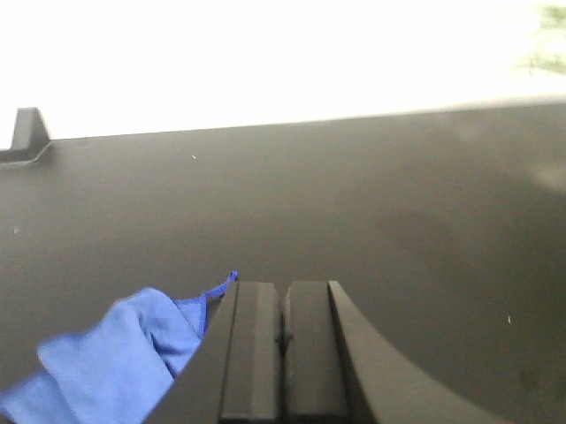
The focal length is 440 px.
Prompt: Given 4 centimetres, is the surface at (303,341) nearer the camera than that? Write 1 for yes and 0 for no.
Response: 0

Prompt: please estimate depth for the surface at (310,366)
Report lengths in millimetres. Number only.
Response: 87

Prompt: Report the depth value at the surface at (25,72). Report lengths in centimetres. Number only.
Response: 77.2

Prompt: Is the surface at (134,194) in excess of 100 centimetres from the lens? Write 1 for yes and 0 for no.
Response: 0

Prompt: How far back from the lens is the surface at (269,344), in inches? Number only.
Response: 3.5

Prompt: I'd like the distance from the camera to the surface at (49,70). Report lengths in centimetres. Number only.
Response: 77.4

